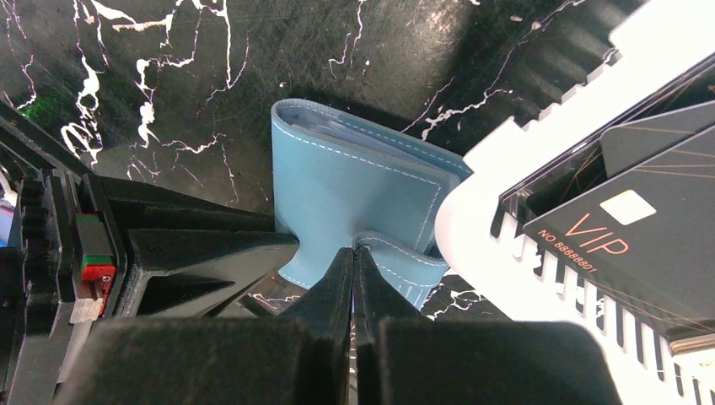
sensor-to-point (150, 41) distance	6 inches
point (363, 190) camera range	5 inches
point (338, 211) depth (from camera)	6 inches
